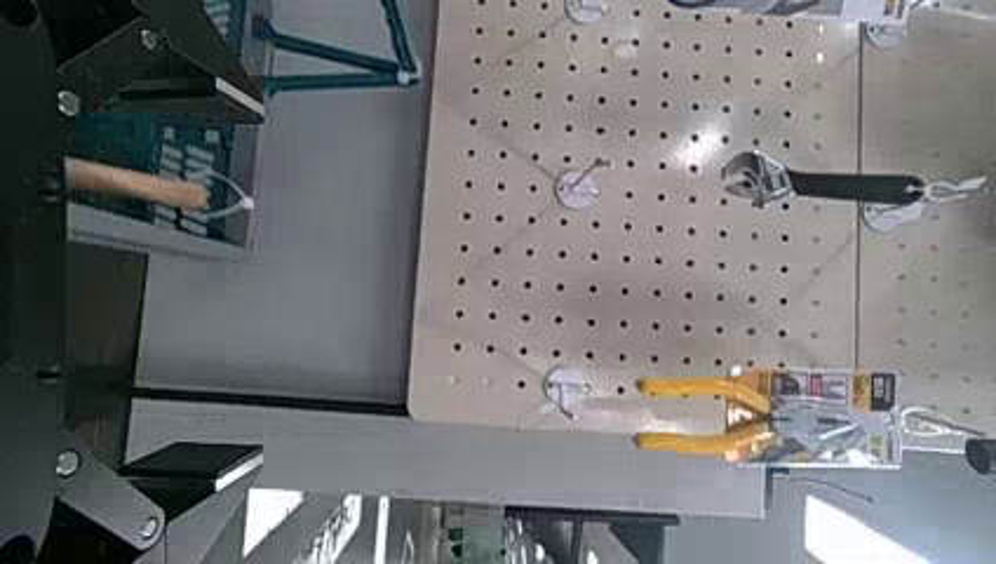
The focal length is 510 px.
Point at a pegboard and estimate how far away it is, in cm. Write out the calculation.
Pixel: (668, 283)
Endpoints: (424, 205), (855, 227)
Size in pixels = √((855 - 424)² + (227 - 205)²) = 432 px
Physical size ≈ 39.5 cm
Depth = focal length × physical size / size in pixels = 510 × 39.5 / 432 = 46.6 cm
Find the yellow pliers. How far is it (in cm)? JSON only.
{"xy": [748, 435], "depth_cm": 35.3}
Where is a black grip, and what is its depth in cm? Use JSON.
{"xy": [877, 189], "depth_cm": 37.1}
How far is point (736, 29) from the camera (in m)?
0.474
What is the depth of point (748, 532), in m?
1.369
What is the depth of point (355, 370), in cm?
47.1
